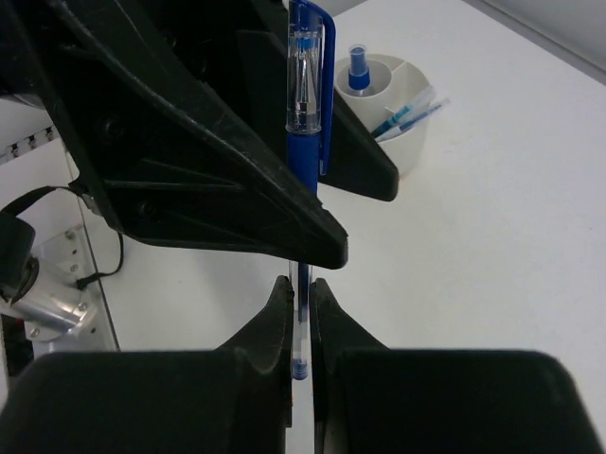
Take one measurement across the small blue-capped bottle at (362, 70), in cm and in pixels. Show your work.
Real size ≈ 5.1 cm
Endpoints: (361, 97), (363, 46)
Size in the image = √((363 - 361)² + (97 - 46)²) = 51 px
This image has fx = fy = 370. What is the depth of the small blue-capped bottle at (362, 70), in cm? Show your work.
Distance = focal length · real size / size in the image = 370 · 5.1 / 51 = 37.0 cm
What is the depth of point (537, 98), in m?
0.50
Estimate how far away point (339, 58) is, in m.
0.60
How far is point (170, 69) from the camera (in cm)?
9.8
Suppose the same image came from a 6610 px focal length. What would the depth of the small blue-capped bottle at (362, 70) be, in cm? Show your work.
Distance = focal length · real size / size in the image = 6610 · 5.1 / 51 = 661.0 cm
